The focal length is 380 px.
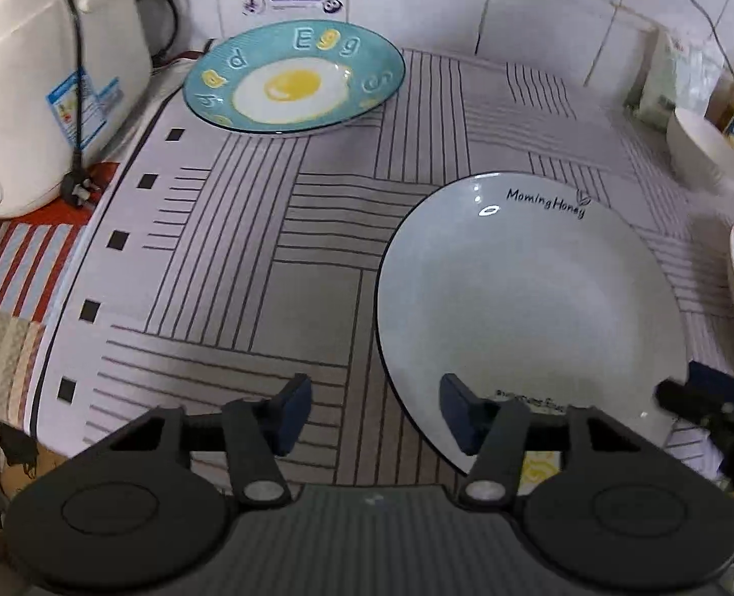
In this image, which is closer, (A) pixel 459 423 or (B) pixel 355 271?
(A) pixel 459 423

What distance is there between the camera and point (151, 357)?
198mm

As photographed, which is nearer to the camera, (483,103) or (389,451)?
(389,451)

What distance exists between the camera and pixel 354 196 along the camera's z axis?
0.841 feet

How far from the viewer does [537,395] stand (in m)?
0.200

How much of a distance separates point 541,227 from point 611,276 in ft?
0.203

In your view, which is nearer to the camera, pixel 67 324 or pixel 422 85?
pixel 67 324

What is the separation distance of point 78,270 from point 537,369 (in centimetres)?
32.0

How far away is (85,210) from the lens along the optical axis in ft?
0.774

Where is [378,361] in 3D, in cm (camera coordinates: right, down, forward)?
(0.6, 3.5, 20.7)

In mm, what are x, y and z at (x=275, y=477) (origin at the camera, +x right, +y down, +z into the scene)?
(-18, 34, 65)

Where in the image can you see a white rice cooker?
(39, 92)

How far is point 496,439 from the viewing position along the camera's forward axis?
0.249 feet

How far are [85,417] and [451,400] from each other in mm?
214

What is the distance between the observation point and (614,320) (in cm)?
21.5

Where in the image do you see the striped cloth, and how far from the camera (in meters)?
(246, 265), 0.229 meters

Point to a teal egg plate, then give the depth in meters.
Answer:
(295, 77), 0.302 meters

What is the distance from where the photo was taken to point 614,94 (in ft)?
1.080

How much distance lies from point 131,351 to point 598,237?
1.033ft

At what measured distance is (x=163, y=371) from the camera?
195mm

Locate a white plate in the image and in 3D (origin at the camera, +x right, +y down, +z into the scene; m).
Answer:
(530, 310), at (0.104, 0.008, 0.224)
